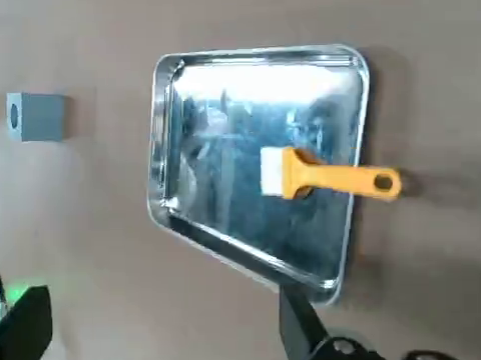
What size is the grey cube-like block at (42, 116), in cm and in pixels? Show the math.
True span ≈ 11.2 cm
Opposite edges: (7, 116), (63, 116)
Apparent span = 63 − 7 = 56 px
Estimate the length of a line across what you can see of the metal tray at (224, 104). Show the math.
True span ≈ 20.4 cm
Opposite edges: (236, 265), (266, 49)
Apparent span = √((266 − 236)² + (265 − 49)²) = 218 px
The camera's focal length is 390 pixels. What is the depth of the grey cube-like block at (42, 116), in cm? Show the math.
Distance from the camera = focal length × true span ÷ apparent span = 390 × 11.2 ÷ 56 = 78.0 cm
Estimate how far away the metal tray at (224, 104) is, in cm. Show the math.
Distance from the camera = focal length × true span ÷ apparent span = 390 × 20.4 ÷ 218 = 36.5 cm
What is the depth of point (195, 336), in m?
0.454
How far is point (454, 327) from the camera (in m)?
0.246
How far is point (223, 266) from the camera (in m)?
0.414
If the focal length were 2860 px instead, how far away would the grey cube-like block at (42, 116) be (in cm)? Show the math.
Distance from the camera = focal length × true span ÷ apparent span = 2860 × 11.2 ÷ 56 = 572.0 cm
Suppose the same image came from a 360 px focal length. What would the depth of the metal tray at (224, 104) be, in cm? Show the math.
Distance from the camera = focal length × true span ÷ apparent span = 360 × 20.4 ÷ 218 = 33.7 cm
